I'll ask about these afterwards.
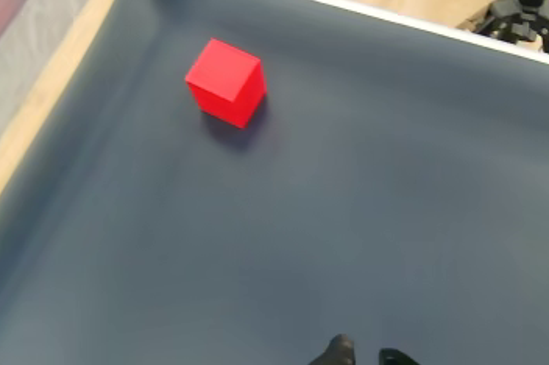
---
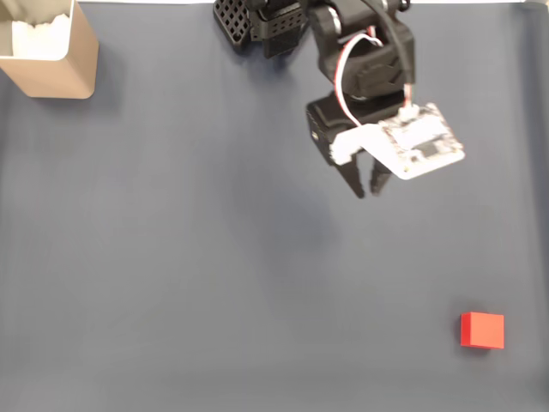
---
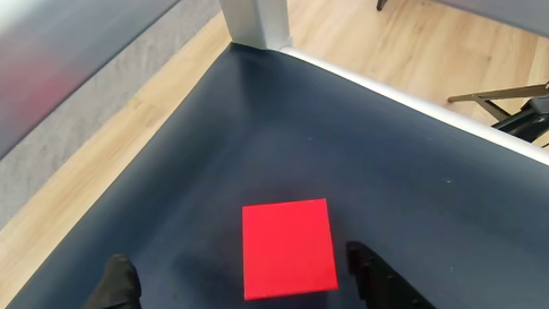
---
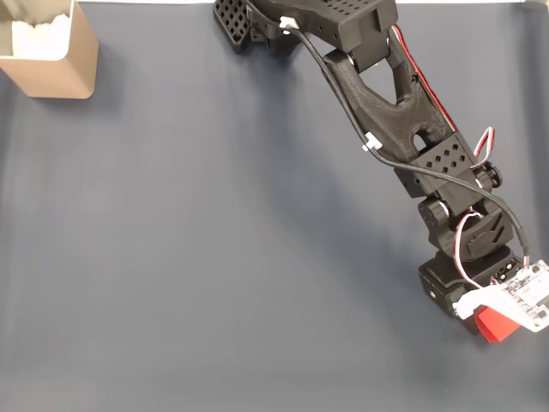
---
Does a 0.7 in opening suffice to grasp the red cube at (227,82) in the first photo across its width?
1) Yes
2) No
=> 2) No
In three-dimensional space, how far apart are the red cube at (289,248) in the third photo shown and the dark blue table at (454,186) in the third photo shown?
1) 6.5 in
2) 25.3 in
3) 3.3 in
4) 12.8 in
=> 3) 3.3 in
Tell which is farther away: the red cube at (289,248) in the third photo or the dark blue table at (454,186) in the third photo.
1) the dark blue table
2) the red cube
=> 1) the dark blue table
